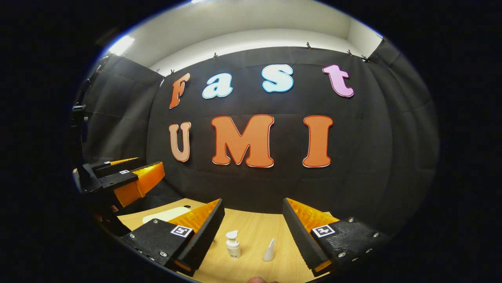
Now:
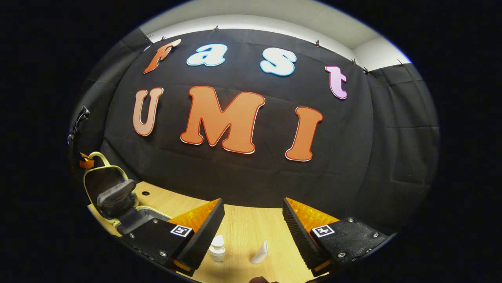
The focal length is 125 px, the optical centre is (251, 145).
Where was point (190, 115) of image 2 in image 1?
[217, 142]
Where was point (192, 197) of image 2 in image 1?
[228, 208]
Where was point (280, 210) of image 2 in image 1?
hidden
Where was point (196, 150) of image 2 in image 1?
[226, 169]
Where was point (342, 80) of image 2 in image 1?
[344, 77]
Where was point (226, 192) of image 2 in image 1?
[256, 201]
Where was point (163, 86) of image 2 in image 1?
[189, 120]
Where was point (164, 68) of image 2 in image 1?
[185, 103]
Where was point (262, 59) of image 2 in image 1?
[263, 79]
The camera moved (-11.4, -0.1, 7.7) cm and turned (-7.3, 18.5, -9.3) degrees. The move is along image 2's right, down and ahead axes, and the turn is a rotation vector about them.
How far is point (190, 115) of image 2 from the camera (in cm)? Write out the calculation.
Match in image 1: (217, 142)
Lens distortion: too large to triangulate
Estimated depth: about 51.0 cm
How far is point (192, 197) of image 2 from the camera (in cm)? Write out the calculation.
Match in image 1: (228, 208)
Lens distortion: too large to triangulate
Estimated depth: about 61.0 cm
